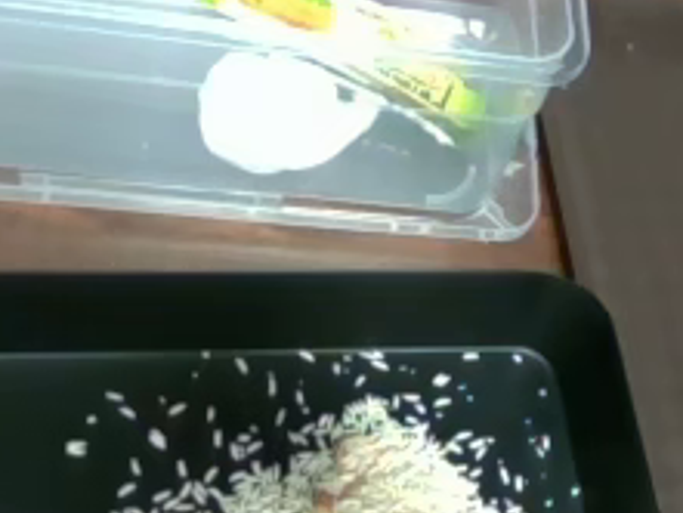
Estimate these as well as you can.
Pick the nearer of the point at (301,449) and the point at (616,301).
The point at (301,449) is the nearer one.

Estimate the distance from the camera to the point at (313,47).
I'd estimate 0.343 m.

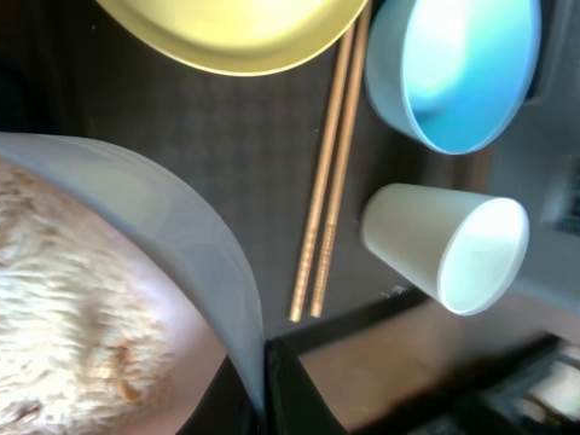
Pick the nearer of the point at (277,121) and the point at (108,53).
The point at (108,53) is the nearer one.

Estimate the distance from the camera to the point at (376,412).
I'd estimate 0.396 m.

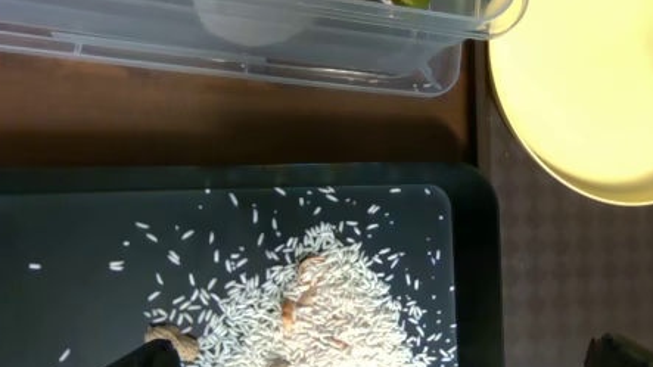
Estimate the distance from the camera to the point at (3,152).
I'd estimate 0.256 m.

